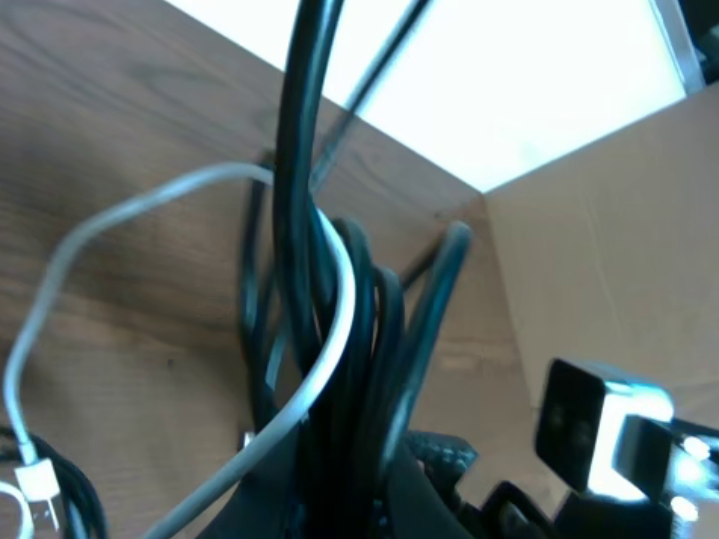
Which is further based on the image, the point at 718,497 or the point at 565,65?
the point at 565,65

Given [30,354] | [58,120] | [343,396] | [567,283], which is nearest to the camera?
[343,396]

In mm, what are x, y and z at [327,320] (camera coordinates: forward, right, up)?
(83, -6, -9)

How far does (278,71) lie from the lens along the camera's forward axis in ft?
1.91

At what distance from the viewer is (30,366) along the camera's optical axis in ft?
0.96

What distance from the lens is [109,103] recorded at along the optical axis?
0.39 metres

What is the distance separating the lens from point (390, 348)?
0.08 meters

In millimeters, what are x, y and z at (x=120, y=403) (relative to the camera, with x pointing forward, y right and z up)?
(327, -163, -92)

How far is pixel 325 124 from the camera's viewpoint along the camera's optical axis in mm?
620

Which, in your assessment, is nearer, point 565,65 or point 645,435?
point 645,435

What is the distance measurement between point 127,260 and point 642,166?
0.77 meters

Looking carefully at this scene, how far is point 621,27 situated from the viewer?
2.023 feet

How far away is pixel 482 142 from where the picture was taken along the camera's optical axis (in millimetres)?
807

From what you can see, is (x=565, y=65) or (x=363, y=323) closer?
(x=363, y=323)

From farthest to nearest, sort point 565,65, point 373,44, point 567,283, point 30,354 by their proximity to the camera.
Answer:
point 567,283
point 565,65
point 373,44
point 30,354

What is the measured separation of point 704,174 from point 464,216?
352 mm

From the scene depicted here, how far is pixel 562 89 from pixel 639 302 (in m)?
0.34

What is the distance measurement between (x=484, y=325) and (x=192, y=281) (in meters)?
0.52

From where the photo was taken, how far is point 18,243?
308mm

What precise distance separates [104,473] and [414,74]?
55.4 cm

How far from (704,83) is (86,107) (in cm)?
84.8

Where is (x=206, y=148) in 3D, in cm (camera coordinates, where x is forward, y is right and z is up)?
(45.8, -14.5, 11.4)

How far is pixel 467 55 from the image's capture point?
61.7 cm
